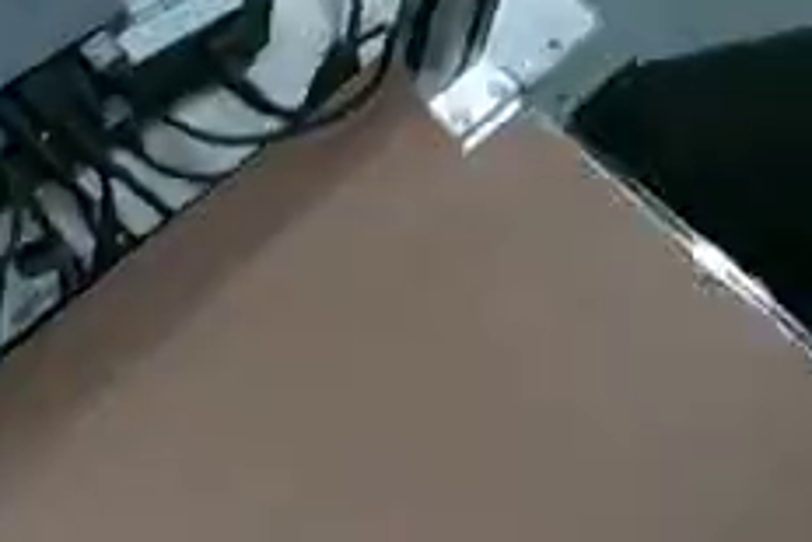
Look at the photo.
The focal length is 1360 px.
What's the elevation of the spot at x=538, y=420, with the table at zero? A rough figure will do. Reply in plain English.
Relative to the table, the height of the spot at x=538, y=420 is 0 inches.
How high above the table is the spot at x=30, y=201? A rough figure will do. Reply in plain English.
Measured up from the table, the spot at x=30, y=201 is at 1 inch.
